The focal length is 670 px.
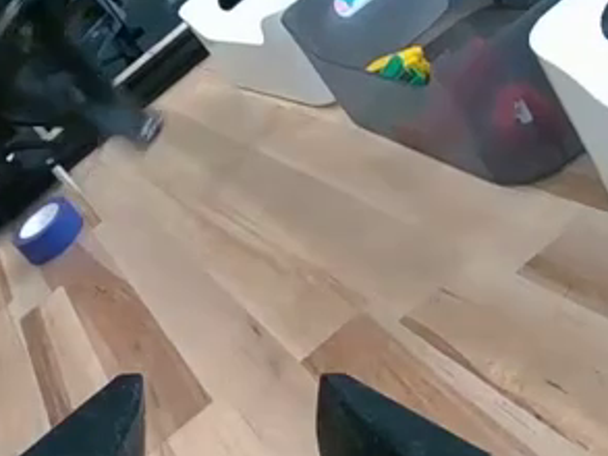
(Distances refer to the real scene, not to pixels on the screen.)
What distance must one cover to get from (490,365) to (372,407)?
0.189 meters

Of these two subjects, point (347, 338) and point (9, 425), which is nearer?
point (347, 338)

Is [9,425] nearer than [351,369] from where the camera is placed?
No

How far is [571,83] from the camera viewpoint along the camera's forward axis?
25.6 centimetres

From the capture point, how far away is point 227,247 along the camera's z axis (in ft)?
1.387

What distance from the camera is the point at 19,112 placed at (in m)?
0.362

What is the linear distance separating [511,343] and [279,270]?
5.62 inches

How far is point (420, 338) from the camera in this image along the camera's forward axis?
0.295m

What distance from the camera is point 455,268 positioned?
31.7 cm

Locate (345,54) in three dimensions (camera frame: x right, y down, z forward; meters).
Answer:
(0.025, -0.115, 0.472)

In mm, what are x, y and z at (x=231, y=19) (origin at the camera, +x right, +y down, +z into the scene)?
(-69, -192, 632)

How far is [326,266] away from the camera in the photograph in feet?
1.184

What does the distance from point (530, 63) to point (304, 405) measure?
6.62 inches

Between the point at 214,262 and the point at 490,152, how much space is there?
6.82 inches

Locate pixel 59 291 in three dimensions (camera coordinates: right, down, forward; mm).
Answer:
(-190, 49, 495)

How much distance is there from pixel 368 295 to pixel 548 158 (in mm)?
100

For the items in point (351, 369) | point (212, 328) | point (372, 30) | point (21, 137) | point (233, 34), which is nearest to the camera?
point (351, 369)

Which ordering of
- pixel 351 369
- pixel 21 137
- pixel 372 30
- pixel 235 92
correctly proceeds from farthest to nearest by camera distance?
1. pixel 21 137
2. pixel 235 92
3. pixel 372 30
4. pixel 351 369

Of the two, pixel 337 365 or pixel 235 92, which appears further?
pixel 235 92

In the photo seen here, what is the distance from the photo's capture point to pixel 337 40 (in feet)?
1.529

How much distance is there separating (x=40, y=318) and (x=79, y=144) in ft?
0.922

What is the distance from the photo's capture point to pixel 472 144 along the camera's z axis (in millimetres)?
337

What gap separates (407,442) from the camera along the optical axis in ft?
0.264
